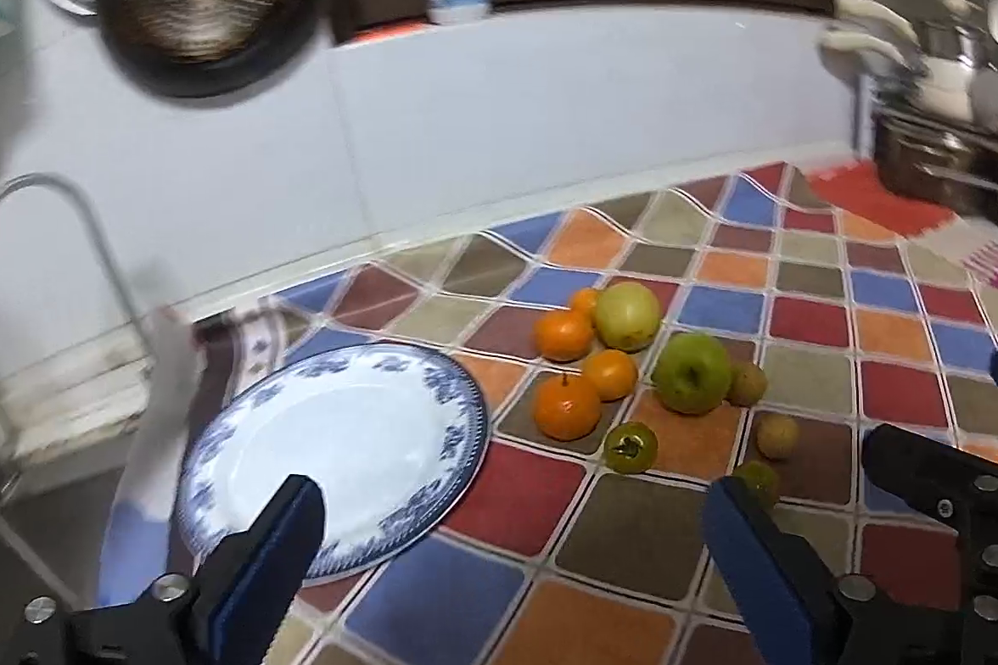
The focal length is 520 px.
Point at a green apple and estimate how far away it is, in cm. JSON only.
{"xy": [690, 377], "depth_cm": 29.7}
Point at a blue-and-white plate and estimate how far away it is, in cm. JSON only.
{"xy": [389, 427], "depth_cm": 33.9}
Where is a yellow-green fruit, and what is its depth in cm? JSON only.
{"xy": [775, 434], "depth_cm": 26.1}
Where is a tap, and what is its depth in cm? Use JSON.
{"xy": [77, 200], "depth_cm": 35.3}
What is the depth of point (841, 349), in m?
0.339
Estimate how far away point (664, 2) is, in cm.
52.8
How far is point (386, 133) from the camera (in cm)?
44.6
